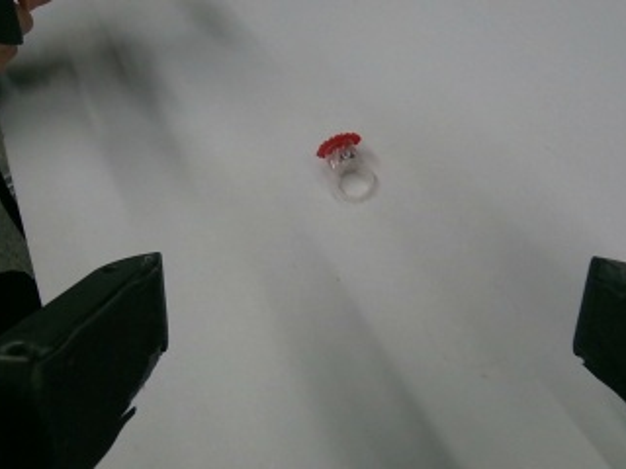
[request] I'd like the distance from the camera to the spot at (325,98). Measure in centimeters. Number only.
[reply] 24.9
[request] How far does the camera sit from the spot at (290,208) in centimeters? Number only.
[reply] 21.8
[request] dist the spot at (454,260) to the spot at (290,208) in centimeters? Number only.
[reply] 8.5
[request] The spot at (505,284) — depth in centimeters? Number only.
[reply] 18.0
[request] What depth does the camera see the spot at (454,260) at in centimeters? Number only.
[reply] 18.9
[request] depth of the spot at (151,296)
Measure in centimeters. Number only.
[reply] 7.5
